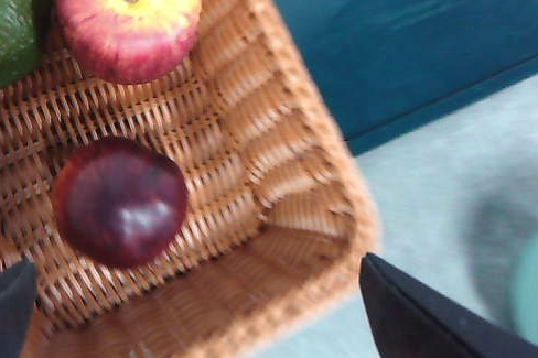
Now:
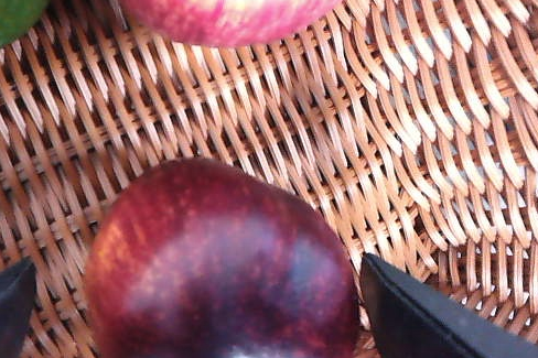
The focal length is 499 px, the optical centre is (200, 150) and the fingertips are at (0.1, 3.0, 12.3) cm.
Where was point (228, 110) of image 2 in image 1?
[139, 124]
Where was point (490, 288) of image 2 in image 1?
[290, 224]
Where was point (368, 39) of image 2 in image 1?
[216, 86]
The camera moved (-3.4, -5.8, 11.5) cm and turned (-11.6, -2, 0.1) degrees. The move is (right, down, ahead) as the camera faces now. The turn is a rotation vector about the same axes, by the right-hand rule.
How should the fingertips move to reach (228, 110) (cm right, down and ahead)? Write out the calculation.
Same point in image 1: (139, 124)
Lens distortion: small
With the camera's turn undone = (139, 124) rotated by (11.6, 2, -0.1) degrees = (155, 21)
Shift in y = 21 - 110 = -89 px
Pixels from centre = 21 - 150 = -129 px
Depth = (focal length * move down - pixels from centre * move ahead) / shift = (499 * (-5.8) - (-129) * 11.5) / (-89) = (-2894.2 - (-1483.5)) / (-89) = -1410.7 / (-89) = 15.9 cm
Right of the camera = (x - centre x) * depth / focal length = (228 - 200) * 15.9 / 499 = 0.9 cm
Down from the camera = (y - centre y) * depth / focal length = (110 - 150) * 15.9 / 499 = -1.3 cm
Offset = (right, down, depth) - fingertips = (0.9, -1.3, 15.9) - (0.1, 3.0, 12.3) = (0.8, -4.3, 3.6) cm
Between the fingers? no
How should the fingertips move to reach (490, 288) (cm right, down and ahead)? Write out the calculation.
Same point in image 1: (290, 224)
Lens distortion: small
With the camera's turn undone = (290, 224) rotated by (11.6, 2, -0.1) degrees = (307, 122)
Shift in x = 307 - 490 = -183 px
Pixels from centre = 307 - 200 = 107 px
Depth = (focal length * move right - pixels from centre * move ahead) / shift = (499 * (-3.4) - 107 * 11.5) / (-183) = (-1696.6 - 1230.5) / (-183) = -2927.1 / (-183) = 16.0 cm
Right of the camera = (x - centre x) * depth / focal length = (490 - 200) * 16.0 / 499 = 9.3 cm
Down from the camera = (y - centre y) * depth / focal length = (288 - 150) * 16.0 / 499 = 4.4 cm
Offset = (right, down, depth) - fingertips = (9.3, 4.4, 16.0) - (0.1, 3.0, 12.3) = (9.2, 1.4, 3.7) cm
Between the fingers? no
